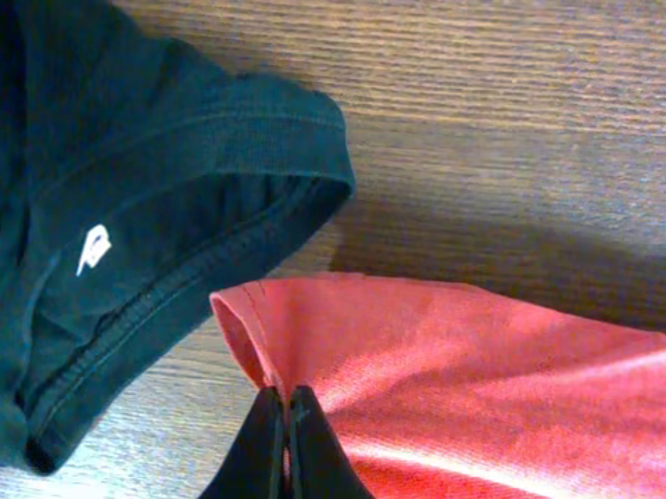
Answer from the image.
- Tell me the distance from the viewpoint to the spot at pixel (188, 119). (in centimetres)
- about 13.1 centimeters
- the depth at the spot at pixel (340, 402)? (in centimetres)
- about 14.0 centimeters
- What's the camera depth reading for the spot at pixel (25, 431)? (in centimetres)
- about 15.9 centimeters
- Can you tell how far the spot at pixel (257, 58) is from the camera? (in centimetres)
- about 15.2 centimeters
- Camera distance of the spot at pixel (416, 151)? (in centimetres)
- about 15.8 centimeters
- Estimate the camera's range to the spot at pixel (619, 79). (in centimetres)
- about 15.5 centimeters
